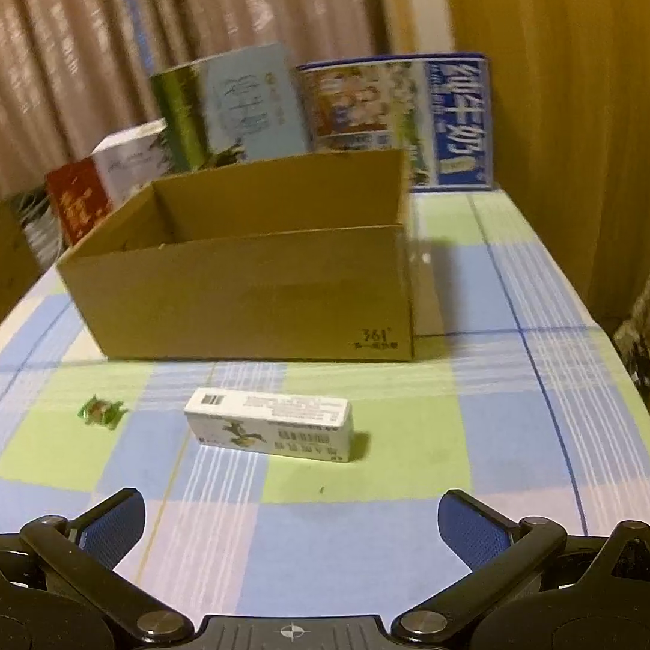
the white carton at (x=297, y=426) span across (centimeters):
4.6
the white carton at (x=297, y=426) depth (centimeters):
31.0
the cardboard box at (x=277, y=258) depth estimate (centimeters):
33.5
